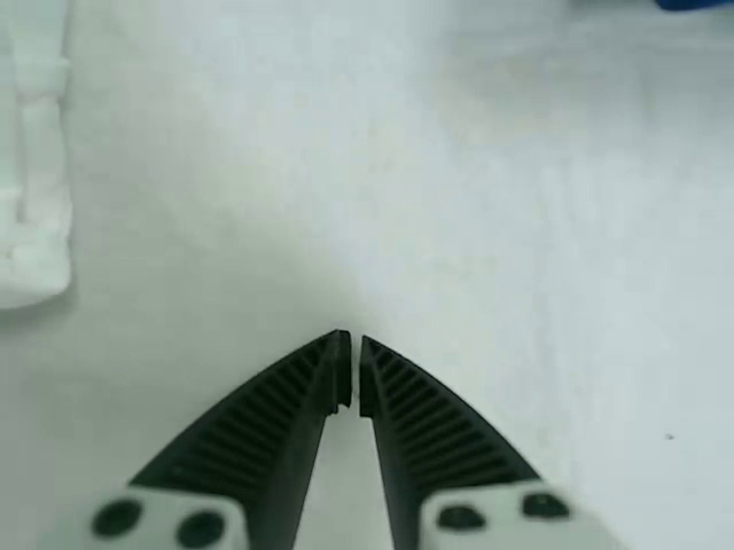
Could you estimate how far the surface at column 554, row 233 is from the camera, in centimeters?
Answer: Its depth is about 11.8 centimeters.
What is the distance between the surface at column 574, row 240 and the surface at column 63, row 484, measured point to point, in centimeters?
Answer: I'd say 14.1 centimeters.
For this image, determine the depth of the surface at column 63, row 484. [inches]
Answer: 5.3 inches from the camera.
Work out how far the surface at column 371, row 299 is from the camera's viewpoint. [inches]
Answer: 4.8 inches.
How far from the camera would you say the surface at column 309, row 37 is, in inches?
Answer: Estimated at 4.5 inches.
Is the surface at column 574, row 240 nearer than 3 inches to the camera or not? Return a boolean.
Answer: false
